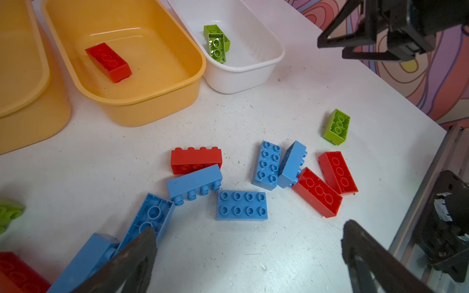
Q: The lime green lego at [339, 119] would end up on which side, right or left, if the picture were turned through 180°? Format: JSON
A: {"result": "left"}
Q: Suppose the gripper picks items starting from the bottom of the frame and working up. Which of the blue brick at [241, 205] or the lime green lego at [339, 119] does it pick first? Format: JSON
A: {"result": "the blue brick"}
Q: With fake shallow focus locked on the nearest part of the scene, which of the lime green lego at [339, 119] or the blue brick at [241, 205] would look crisper? Format: JSON
A: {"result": "the blue brick"}
Q: Facing the camera, which way do I nudge the blue brick at [241, 205] so it gets nearer the lime green lego at [339, 119], my right or left? Format: JSON
A: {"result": "left"}
Q: Suppose the yellow container at [135, 26] gets bumped rightward in the photo. Does that move it toward the centre? Format: JSON
A: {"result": "yes"}
Q: Suppose the yellow container at [135, 26] gets bumped leftward in the photo. Does that move it toward the centre? Format: JSON
A: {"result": "no"}
